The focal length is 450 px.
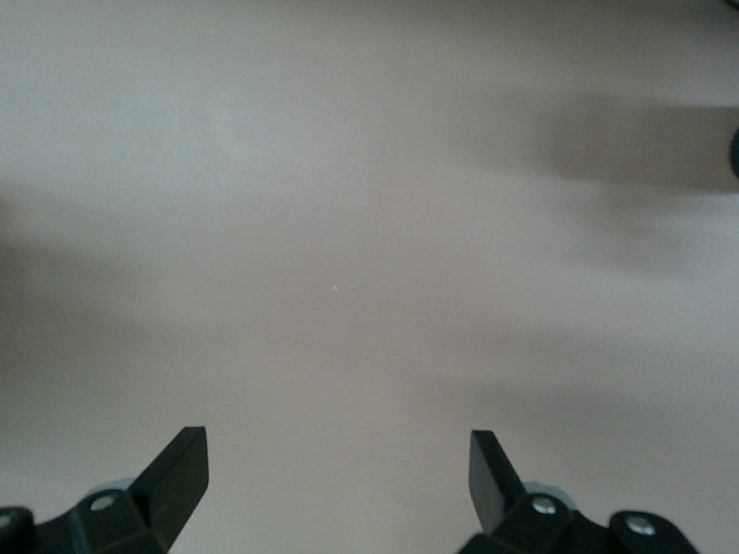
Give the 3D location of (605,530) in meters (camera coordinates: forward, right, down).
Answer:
(0.102, 0.054, 0.058)

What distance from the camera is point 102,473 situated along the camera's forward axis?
2.001 ft

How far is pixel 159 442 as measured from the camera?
1.965ft

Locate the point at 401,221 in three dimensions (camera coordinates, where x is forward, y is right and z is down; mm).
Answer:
(541, 35, -70)

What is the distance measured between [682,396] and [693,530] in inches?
7.17

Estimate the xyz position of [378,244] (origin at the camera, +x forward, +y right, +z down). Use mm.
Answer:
(547, 7, -42)

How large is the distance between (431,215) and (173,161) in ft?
1.06

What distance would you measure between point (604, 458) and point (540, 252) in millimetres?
281

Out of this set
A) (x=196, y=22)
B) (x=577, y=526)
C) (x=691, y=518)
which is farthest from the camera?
(x=691, y=518)

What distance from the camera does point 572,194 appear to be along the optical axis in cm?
52.6

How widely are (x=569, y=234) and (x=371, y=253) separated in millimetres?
239

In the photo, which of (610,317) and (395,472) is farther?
(395,472)

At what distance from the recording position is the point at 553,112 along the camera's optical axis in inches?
20.28

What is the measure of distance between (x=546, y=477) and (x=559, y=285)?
252 mm

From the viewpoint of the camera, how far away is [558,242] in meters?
0.54

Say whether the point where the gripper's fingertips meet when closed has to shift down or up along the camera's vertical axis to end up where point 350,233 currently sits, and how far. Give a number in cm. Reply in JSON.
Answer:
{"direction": "up", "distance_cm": 11.5}

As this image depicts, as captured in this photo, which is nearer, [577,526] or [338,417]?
[577,526]

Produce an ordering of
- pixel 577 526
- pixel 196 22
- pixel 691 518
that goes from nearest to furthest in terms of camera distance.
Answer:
pixel 577 526 < pixel 196 22 < pixel 691 518

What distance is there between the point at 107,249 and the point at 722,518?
859 millimetres

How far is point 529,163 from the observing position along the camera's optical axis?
20.64 inches

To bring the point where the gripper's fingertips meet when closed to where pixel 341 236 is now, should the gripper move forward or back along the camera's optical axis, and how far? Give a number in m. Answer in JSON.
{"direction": "forward", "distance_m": 0.384}

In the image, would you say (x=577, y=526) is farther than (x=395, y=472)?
No

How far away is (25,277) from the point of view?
57.6cm

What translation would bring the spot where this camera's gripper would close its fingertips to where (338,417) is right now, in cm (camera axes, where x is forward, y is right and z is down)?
(41.6, -3.3, 12.0)

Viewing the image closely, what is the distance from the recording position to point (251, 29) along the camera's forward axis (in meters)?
0.52

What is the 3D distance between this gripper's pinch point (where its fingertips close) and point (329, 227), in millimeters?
404

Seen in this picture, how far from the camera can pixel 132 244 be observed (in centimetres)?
56.3
